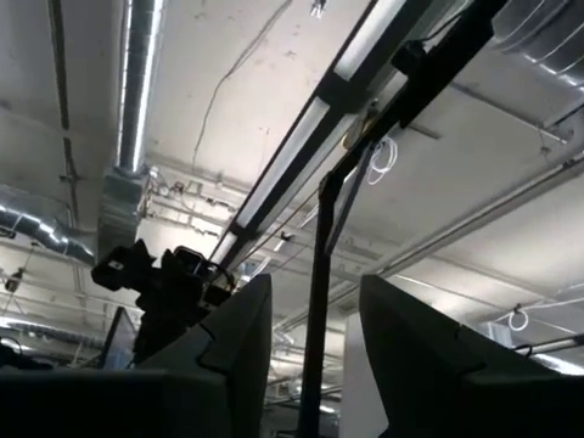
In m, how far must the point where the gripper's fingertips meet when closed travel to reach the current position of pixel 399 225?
3.350

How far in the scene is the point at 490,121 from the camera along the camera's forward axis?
237.9 centimetres

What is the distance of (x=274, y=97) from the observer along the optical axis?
223.6 cm

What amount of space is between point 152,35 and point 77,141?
1285 mm

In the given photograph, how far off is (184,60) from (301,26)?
0.663m

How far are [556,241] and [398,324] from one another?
141.85 inches

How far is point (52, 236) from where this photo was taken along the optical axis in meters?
3.542

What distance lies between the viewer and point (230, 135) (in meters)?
2.510

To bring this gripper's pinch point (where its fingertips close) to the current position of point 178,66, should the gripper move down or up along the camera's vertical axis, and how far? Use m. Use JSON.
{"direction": "up", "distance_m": 0.854}

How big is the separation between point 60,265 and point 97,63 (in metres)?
2.812

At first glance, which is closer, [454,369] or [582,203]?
[454,369]

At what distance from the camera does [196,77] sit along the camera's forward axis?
2.182m

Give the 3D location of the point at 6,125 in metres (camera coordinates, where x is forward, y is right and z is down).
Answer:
(2.718, -2.022, -0.660)

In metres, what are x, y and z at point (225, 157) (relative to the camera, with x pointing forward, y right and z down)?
(2.669, -0.452, -0.416)

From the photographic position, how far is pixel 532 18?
3.690 ft

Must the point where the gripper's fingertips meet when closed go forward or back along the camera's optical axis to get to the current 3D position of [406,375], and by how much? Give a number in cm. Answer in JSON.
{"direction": "back", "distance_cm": 3.3}

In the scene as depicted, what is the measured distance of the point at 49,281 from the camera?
4542 mm

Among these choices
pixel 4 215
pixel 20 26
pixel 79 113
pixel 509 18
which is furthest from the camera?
pixel 4 215

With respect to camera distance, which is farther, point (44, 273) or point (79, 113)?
point (44, 273)

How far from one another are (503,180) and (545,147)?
34.9cm

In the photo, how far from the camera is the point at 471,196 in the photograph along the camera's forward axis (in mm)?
2938

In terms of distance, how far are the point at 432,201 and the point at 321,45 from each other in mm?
1598

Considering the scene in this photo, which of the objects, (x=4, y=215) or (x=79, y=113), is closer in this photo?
(x=79, y=113)

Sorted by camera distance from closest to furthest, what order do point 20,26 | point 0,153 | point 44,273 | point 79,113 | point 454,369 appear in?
point 454,369 < point 20,26 < point 79,113 < point 0,153 < point 44,273

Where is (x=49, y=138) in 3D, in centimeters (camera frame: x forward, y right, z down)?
(277.4, -174.7, -58.2)

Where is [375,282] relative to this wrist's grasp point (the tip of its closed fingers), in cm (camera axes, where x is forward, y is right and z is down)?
(-1.1, 1.3, -0.4)

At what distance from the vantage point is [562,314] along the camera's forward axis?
12.877ft
